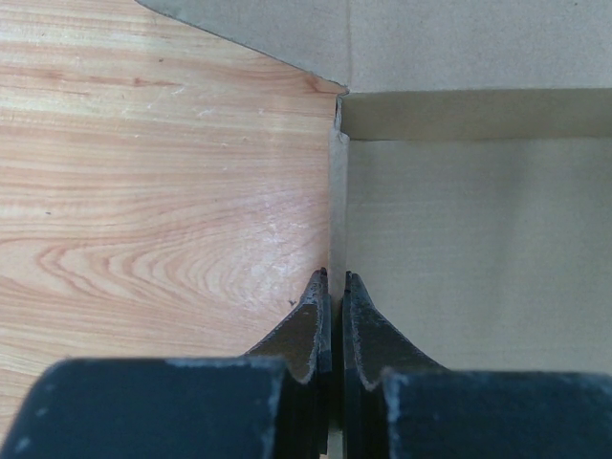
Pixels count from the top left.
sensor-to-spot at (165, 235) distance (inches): 7.5
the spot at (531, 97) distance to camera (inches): 4.8
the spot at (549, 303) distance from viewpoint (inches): 6.8
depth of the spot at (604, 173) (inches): 6.5
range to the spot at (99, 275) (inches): 7.7
